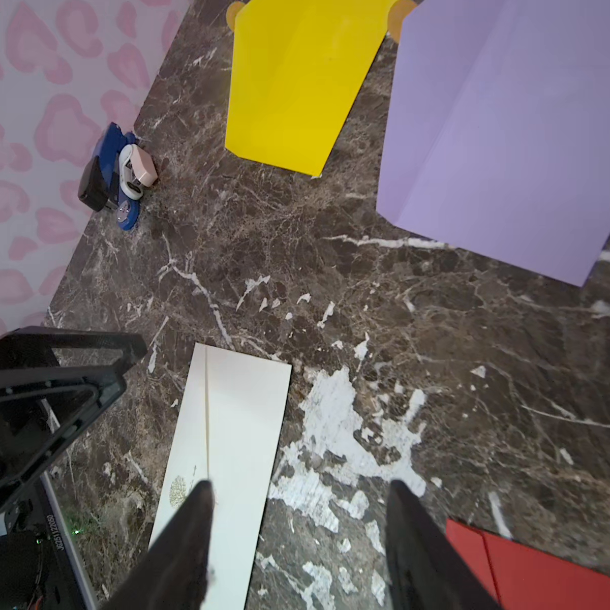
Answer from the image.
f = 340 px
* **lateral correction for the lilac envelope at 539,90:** right
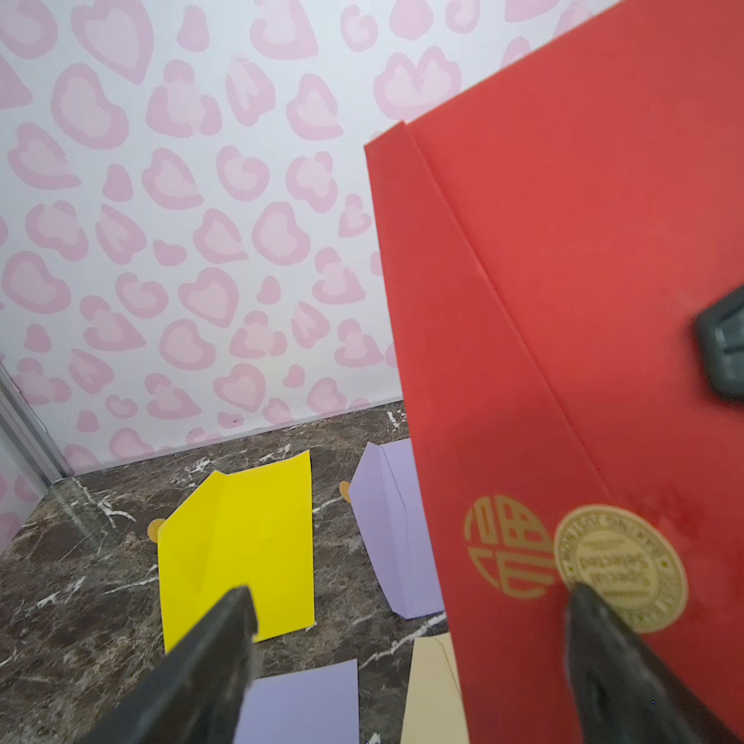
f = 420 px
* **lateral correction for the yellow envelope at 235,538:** left
